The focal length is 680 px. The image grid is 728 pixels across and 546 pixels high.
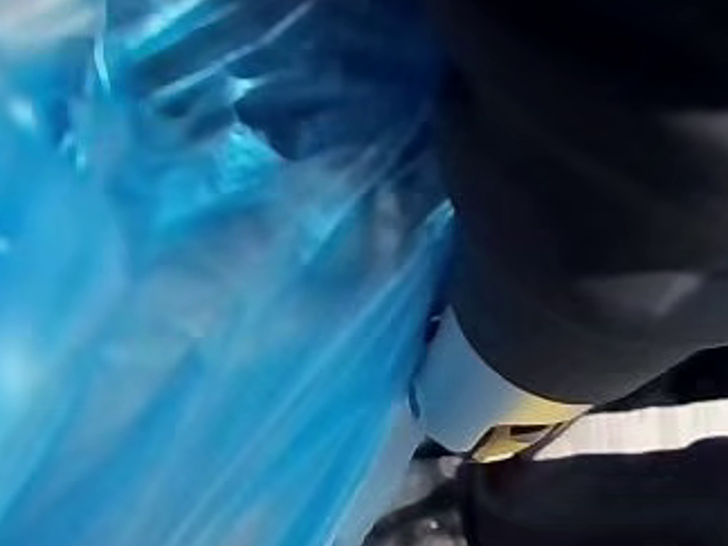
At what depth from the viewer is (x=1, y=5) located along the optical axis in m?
0.109

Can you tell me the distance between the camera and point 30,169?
113 millimetres

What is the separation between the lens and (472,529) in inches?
32.49

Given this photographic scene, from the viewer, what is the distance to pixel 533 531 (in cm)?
73.6

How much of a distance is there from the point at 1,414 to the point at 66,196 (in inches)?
1.35

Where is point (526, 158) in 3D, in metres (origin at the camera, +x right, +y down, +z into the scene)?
(0.017, -0.012, 0.071)

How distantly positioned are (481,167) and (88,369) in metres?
0.074

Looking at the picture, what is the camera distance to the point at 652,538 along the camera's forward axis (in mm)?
604

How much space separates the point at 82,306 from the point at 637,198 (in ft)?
0.286

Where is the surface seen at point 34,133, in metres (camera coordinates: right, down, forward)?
(-0.048, -0.020, 0.112)

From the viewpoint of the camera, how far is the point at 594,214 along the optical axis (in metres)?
0.071

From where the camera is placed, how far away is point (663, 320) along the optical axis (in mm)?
82

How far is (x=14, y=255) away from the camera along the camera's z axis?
113 mm

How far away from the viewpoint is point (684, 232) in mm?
67

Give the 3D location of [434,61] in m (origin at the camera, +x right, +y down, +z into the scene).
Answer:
(0.011, -0.032, 0.105)
